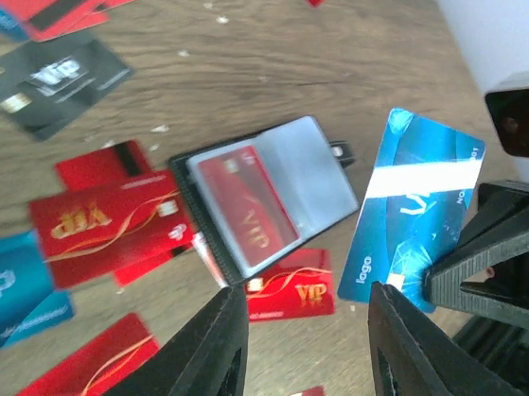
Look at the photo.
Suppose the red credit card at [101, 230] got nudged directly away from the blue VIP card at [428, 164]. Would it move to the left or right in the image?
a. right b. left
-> b
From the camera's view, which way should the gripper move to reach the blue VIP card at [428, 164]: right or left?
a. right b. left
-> a
